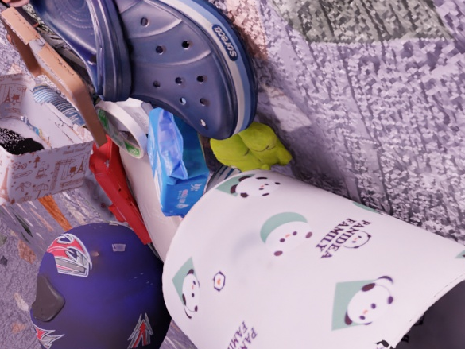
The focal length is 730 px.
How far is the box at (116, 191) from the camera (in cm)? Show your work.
Edges: (107, 138), (145, 244)
Real size ≈ 16.3 cm
Size in pixels = √((145 − 107)² + (244 − 138)²) = 113 px
Distance = focal length × real size ÷ size in pixels = 730 × 16.3 ÷ 113 = 105.3 cm
